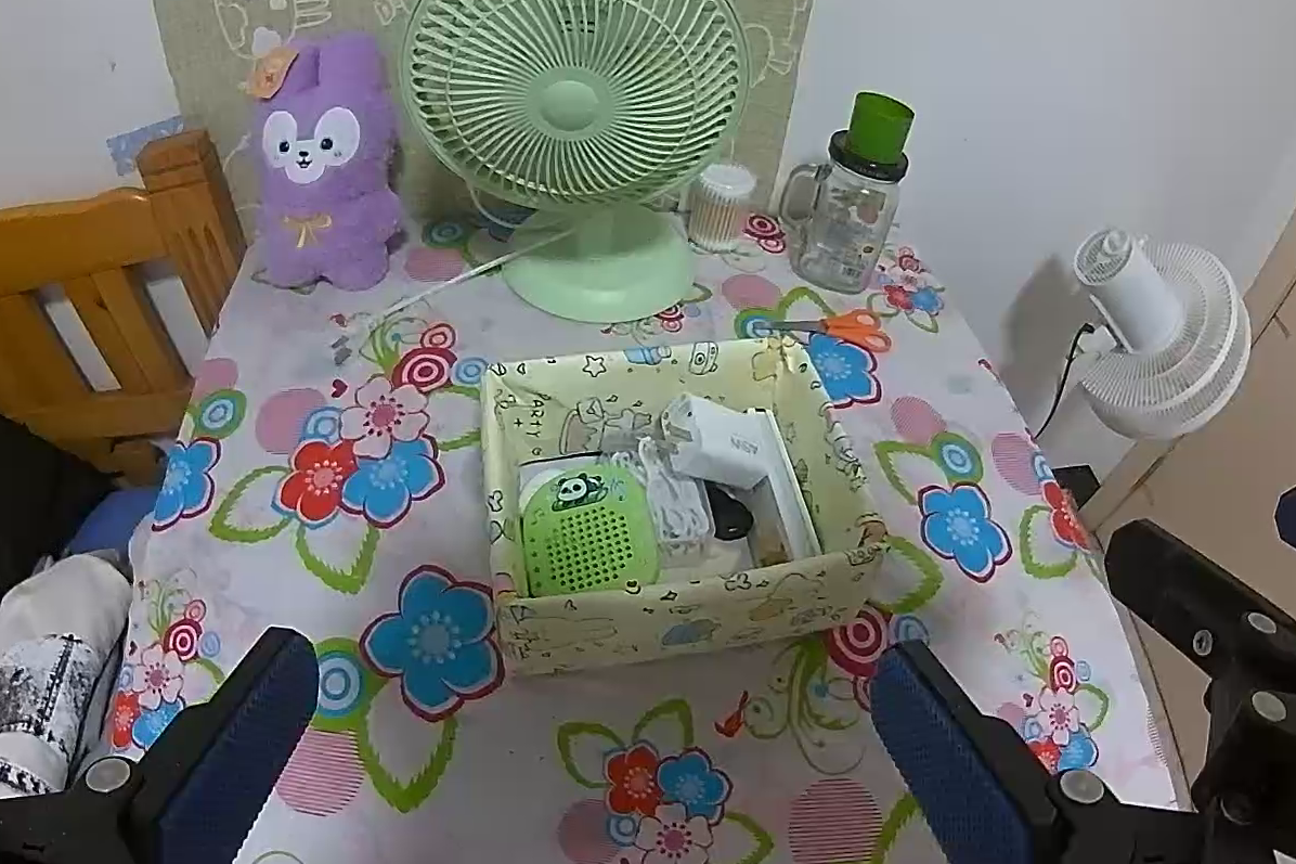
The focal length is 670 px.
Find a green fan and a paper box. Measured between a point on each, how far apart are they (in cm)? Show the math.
Green fan: pixel (573, 61), depth: about 33.4 cm
Paper box: pixel (543, 408), depth: about 40.2 cm
Difference in the image plane: about 19.7 cm
Depth difference = 40.2 - 33.4 = 6.8 cm
Straight-line distance = sqrt(difference in the image plane^2 + depth difference^2) = sqrt(19.7^2 + 6.8^2) = 20.8 cm
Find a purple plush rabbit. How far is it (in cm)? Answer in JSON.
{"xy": [326, 119], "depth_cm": 47.2}
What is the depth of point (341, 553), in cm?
40.4
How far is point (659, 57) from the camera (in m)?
0.330
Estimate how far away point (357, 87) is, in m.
0.472
